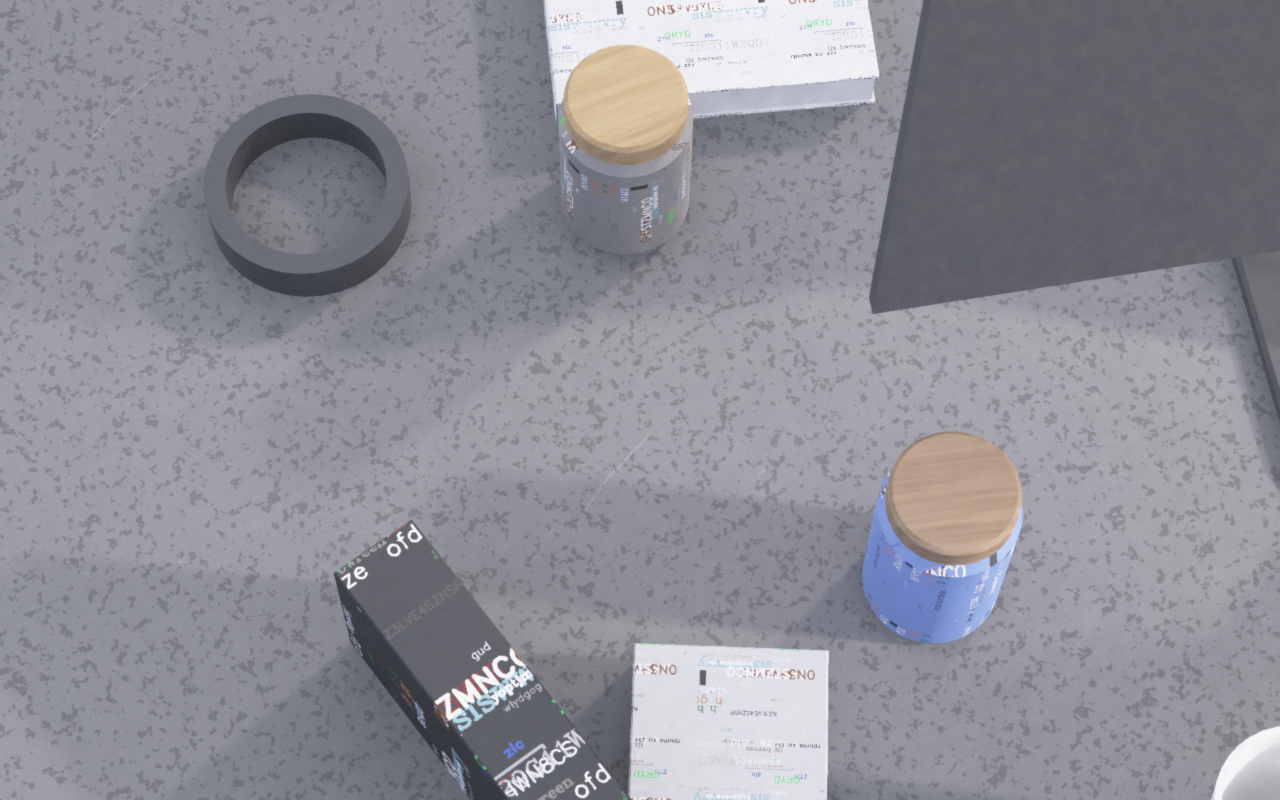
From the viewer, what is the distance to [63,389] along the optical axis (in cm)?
133.3

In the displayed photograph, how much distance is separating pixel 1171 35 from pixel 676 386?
36.2 cm

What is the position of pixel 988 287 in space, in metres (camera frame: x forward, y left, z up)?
(1.216, -0.148, 0.048)

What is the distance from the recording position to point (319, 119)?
1373 millimetres

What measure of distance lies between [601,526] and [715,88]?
22.4cm

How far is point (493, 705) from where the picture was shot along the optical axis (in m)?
1.18

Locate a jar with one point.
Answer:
(625, 149)

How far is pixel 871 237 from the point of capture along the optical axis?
1370mm

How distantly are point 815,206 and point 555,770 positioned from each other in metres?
0.34

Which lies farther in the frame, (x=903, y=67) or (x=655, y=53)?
(x=903, y=67)

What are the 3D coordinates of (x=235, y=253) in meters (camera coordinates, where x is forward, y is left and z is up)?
(1.339, 0.189, 0.068)

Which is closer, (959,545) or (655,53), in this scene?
(959,545)

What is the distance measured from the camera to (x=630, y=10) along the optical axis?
4.569 feet

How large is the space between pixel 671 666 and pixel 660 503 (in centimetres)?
9.2

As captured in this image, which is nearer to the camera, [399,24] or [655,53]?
[655,53]

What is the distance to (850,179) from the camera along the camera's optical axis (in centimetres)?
138.3

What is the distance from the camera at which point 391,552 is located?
1.21 metres

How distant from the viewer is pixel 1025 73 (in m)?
1.05
